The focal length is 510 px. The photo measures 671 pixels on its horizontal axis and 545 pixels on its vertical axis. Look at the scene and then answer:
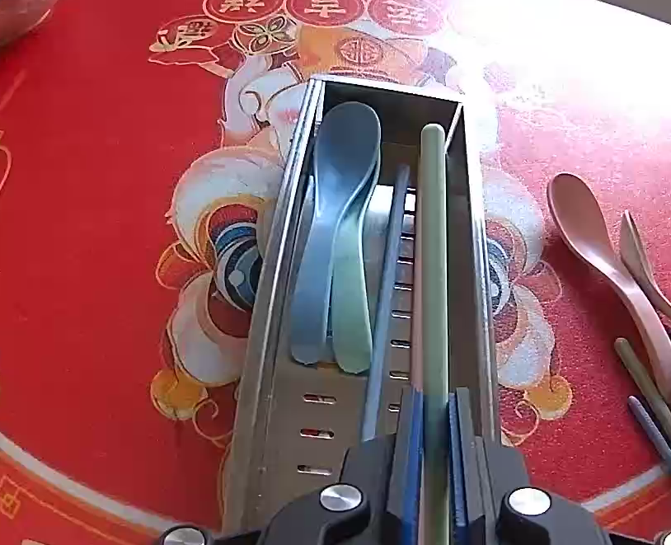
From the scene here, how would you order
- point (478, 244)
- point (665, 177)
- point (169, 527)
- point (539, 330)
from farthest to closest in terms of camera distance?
point (665, 177), point (539, 330), point (478, 244), point (169, 527)

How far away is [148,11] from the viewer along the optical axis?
384 millimetres

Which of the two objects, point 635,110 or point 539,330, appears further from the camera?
point 635,110

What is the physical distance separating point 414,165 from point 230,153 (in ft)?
0.362

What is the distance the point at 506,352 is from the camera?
0.236m

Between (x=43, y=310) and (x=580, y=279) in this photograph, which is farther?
(x=580, y=279)

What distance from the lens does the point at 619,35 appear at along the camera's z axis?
0.450m

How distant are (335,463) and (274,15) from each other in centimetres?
35.1

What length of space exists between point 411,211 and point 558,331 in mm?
103

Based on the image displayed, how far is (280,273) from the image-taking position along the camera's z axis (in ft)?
0.693

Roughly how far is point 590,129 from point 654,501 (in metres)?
0.275

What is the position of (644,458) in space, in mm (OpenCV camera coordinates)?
(149, 95, 206)

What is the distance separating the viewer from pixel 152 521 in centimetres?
18.3

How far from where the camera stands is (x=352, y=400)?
21.8 cm

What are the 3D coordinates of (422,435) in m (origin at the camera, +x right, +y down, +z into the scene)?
(0.017, 0.033, 0.097)

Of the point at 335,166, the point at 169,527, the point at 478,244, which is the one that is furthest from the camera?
the point at 335,166

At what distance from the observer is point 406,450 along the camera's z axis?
0.283ft

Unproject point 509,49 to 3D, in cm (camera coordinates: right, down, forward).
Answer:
(14.5, -19.6, 39.3)

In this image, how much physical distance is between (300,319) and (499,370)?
0.097 meters

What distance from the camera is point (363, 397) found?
0.219m

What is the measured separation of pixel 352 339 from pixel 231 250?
0.270ft

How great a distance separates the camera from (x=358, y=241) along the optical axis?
240mm

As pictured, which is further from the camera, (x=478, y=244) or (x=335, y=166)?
(x=335, y=166)
